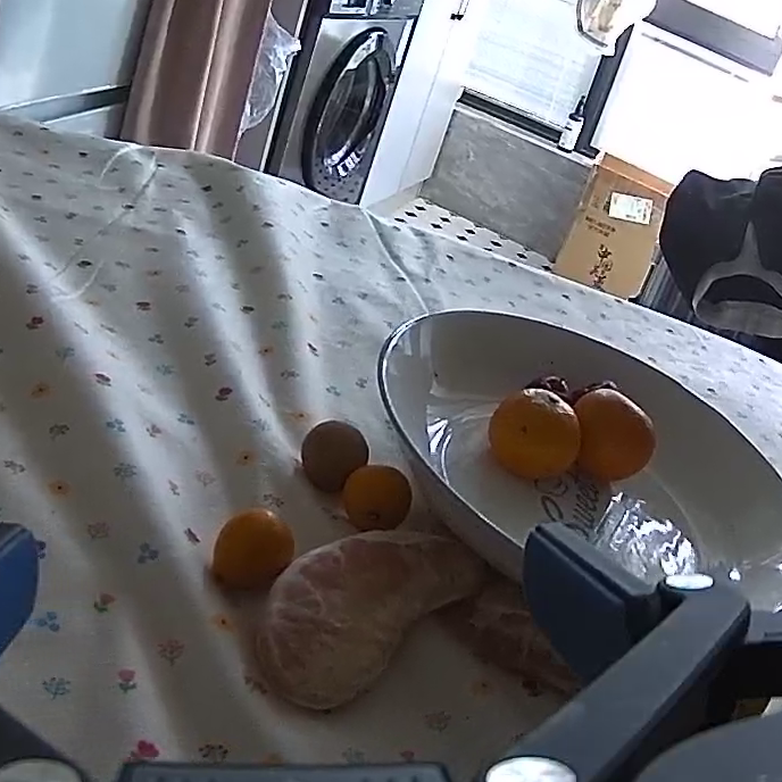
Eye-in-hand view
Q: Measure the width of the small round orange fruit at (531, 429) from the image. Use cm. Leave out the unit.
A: 4
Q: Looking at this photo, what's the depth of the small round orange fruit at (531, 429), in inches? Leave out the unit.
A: 13
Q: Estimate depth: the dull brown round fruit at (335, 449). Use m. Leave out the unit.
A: 0.32
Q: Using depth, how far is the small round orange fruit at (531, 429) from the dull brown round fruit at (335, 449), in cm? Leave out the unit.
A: 9
